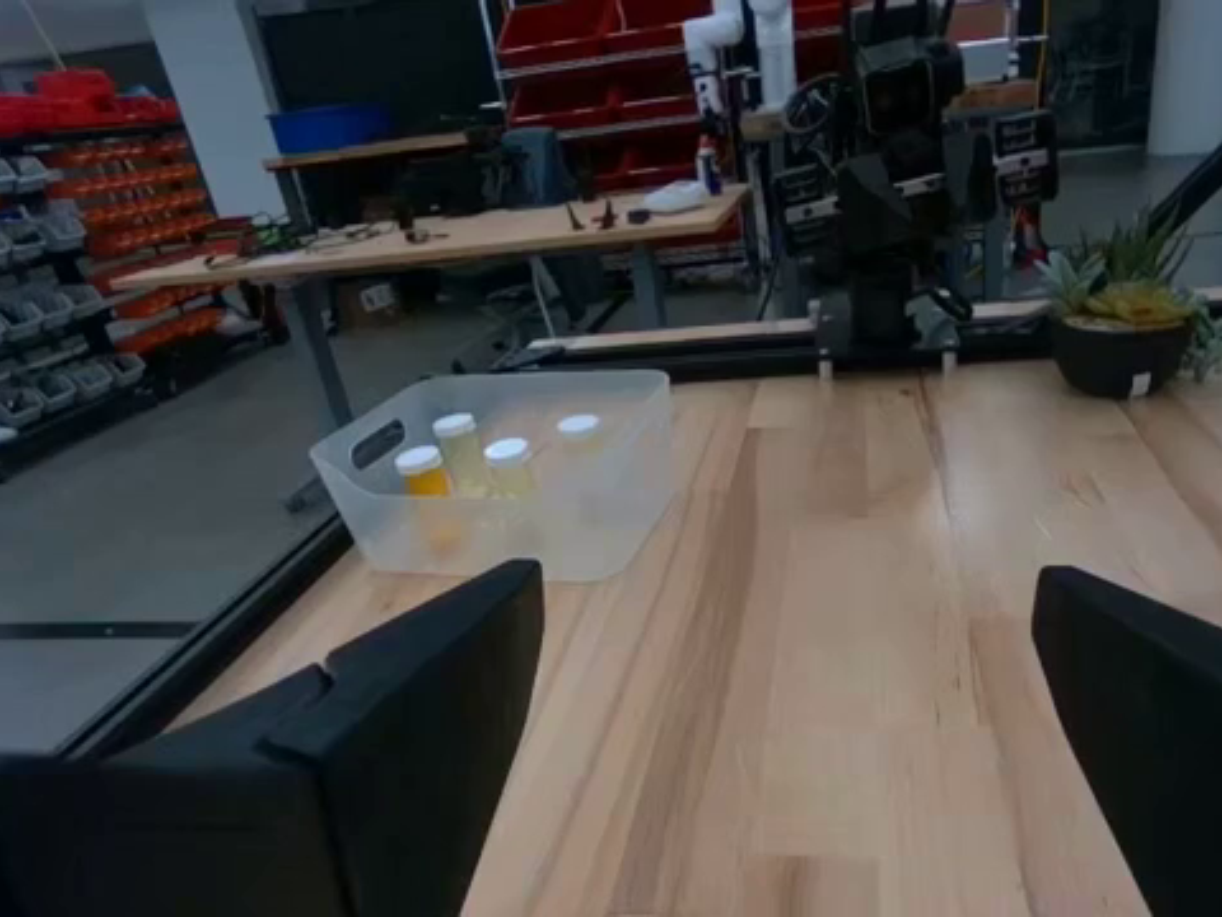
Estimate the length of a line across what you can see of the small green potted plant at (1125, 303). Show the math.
Real size ~ 12.0 cm
Endpoints: (1097, 242), (1162, 383)
Size in pixels = sqrt((1162 - 1097)**2 + (383 - 242)**2) = 155 px
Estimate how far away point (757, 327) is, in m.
0.844
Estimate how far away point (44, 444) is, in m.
3.512
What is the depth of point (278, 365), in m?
4.349
